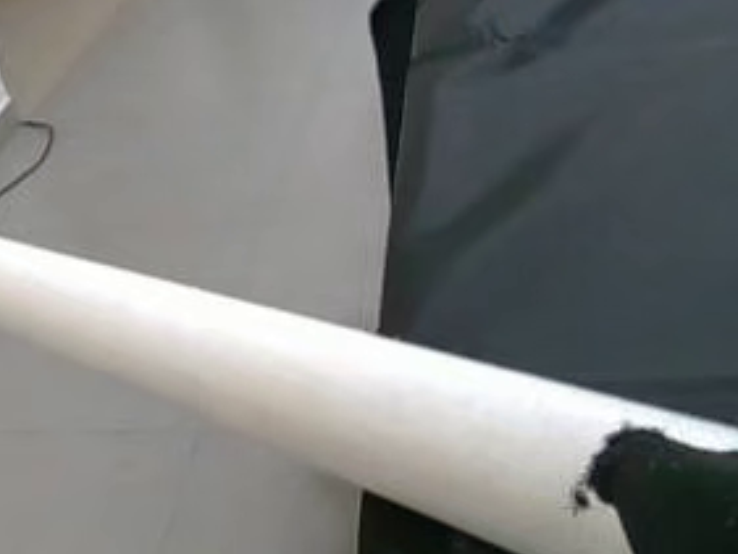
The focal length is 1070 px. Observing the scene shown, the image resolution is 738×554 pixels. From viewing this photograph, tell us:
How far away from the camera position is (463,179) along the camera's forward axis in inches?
13.35

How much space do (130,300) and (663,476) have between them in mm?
185

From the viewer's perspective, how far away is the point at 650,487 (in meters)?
0.101

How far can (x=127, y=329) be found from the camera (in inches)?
10.17

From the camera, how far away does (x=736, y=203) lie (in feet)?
1.010

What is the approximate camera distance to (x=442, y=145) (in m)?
0.361

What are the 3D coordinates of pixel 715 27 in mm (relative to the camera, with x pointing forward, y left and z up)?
(407, -122, 88)

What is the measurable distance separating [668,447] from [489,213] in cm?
22.1

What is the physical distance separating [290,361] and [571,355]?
7.1 cm

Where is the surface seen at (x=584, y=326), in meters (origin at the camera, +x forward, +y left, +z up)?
(0.269, -0.051, -0.012)

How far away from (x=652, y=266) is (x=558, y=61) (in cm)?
13.7

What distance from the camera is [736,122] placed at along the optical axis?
347 mm

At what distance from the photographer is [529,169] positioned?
340 millimetres

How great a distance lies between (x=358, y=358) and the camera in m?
0.223

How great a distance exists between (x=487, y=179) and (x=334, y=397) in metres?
0.136

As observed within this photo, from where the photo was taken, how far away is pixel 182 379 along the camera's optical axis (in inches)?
9.69

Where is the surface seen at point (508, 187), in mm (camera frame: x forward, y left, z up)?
(332, -41, 26)

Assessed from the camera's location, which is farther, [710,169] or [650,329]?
[710,169]
